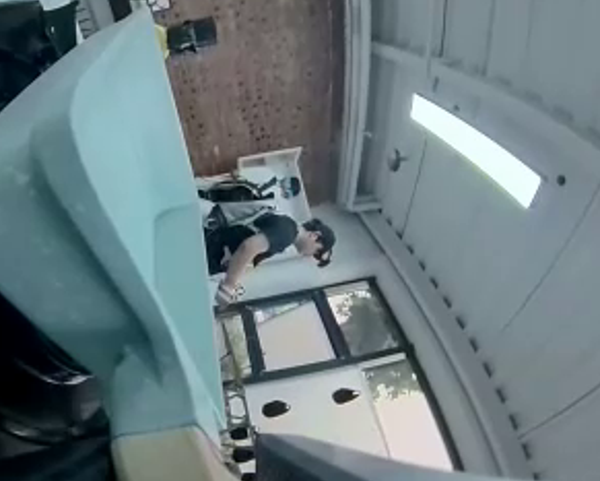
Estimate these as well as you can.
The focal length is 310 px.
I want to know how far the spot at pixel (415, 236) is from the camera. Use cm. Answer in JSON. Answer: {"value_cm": 350.8}
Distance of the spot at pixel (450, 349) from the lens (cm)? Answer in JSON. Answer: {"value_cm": 279.7}
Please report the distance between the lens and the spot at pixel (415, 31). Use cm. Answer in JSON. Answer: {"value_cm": 271.4}
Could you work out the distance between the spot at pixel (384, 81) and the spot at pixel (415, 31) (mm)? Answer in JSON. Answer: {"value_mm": 677}
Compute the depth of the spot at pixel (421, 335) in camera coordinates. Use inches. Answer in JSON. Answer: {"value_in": 121.1}
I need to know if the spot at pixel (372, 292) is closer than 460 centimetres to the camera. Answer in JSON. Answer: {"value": true}
